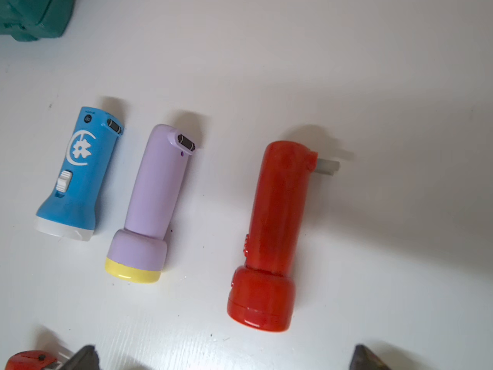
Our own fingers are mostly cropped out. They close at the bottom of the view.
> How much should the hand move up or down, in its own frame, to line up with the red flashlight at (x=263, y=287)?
The up/down move of the end effector in its own frame that lines it up with the red flashlight at (x=263, y=287) is 28 millimeters down.
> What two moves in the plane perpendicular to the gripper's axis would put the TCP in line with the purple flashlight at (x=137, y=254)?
The in-plane displacement from the gripper axis to the purple flashlight at (x=137, y=254) amounts to 70 millimeters to the left and 28 millimeters down.
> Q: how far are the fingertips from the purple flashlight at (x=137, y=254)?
The straight-line distance between the gripper tips and the purple flashlight at (x=137, y=254) is 132 millimeters.
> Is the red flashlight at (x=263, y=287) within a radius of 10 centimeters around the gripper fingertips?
yes
